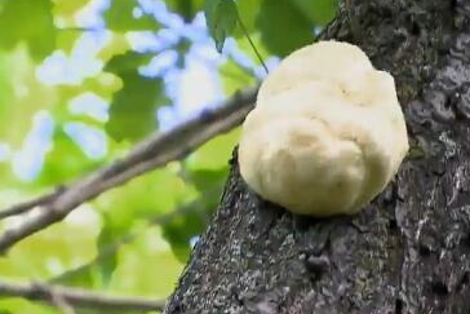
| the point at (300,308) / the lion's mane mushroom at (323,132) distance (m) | 0.14 |
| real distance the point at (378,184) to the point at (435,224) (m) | 0.06 |
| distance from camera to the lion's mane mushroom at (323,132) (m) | 1.36 |
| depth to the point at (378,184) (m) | 1.36 |
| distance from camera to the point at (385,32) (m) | 1.44 |
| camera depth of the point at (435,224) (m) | 1.37 |
